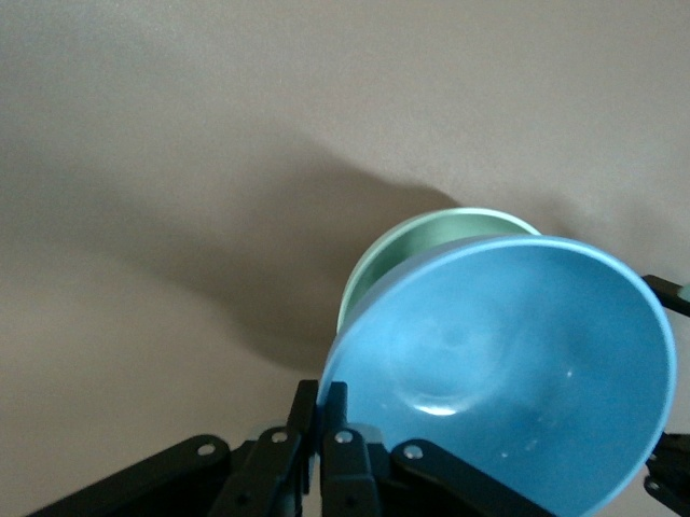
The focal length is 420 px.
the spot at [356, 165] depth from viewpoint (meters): 0.24
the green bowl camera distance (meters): 0.22
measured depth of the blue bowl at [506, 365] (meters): 0.19
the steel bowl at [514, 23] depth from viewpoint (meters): Steel bowl not visible
